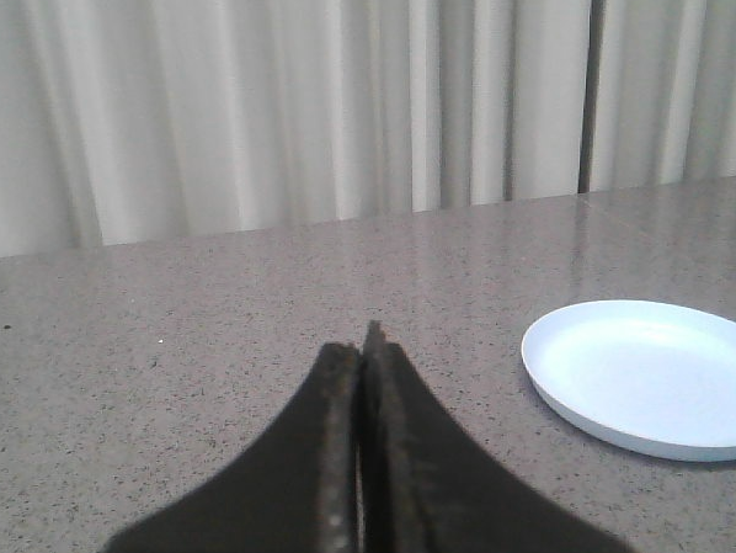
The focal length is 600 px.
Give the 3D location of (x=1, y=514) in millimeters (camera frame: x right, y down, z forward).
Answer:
(-215, 139, 363)

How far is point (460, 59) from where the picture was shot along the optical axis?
78.9cm

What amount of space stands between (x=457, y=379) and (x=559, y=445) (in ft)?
0.305

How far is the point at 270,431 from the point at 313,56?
0.732 metres

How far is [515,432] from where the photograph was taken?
15.85 inches

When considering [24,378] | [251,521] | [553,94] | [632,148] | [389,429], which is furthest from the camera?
[632,148]

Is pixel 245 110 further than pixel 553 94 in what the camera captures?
No

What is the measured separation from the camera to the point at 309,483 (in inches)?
2.78

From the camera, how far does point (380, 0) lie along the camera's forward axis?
743mm

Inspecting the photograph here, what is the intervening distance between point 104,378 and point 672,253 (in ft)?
1.884

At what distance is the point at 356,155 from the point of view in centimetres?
80.2

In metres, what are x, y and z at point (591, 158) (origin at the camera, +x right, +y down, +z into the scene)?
(0.323, -0.171, 0.871)

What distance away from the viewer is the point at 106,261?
72.9 cm

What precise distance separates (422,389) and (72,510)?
0.342 metres

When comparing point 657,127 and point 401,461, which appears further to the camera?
point 657,127

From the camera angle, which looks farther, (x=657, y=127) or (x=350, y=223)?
(x=657, y=127)

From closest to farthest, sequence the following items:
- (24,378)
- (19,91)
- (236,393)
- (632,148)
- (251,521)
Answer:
(251,521) → (236,393) → (24,378) → (19,91) → (632,148)

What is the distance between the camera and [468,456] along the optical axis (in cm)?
8.0

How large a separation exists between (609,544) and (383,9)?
775 millimetres

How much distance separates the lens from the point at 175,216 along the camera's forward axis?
80.8 cm

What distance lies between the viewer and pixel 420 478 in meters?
0.073

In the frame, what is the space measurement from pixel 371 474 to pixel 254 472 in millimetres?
29

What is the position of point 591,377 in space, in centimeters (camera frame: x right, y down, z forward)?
(16.3, 7.3, 44.7)
